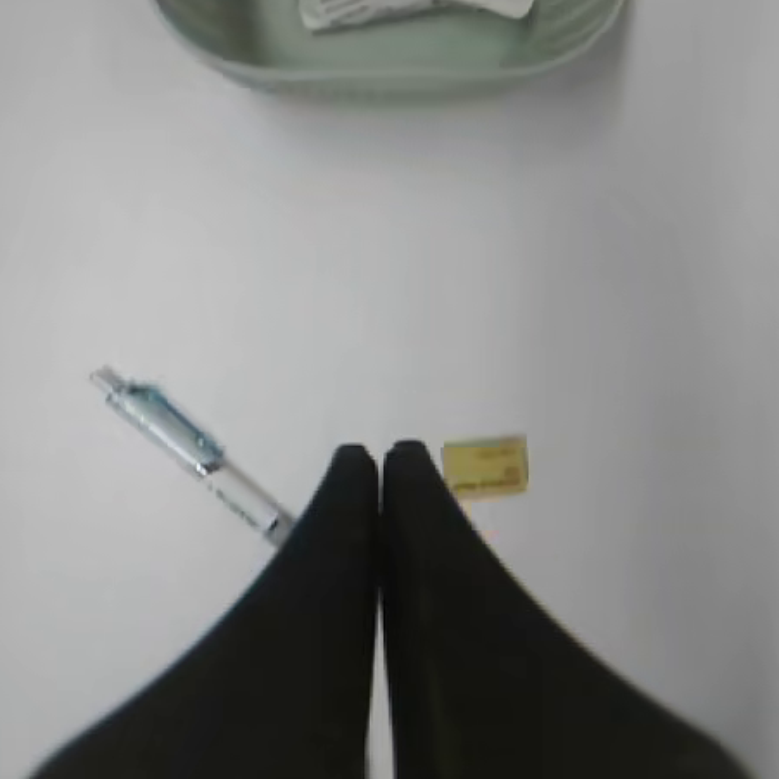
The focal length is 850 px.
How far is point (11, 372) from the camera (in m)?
0.34
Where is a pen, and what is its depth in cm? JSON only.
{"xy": [190, 451], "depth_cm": 33.3}
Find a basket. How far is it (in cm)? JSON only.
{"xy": [389, 73], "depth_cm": 26.2}
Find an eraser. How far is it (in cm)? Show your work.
Position in the image: (486, 465)
Opposite edges: (483, 439), (488, 497)
Span in pixels = sqrt((488 - 483)**2 + (497 - 439)**2) = 58 px
Physical span ~ 2.3 cm
Depth = focal length * physical span / span in pixels = 850 * 2.3 / 58 = 33.7 cm
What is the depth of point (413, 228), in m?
0.34
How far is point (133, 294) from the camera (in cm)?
33.6
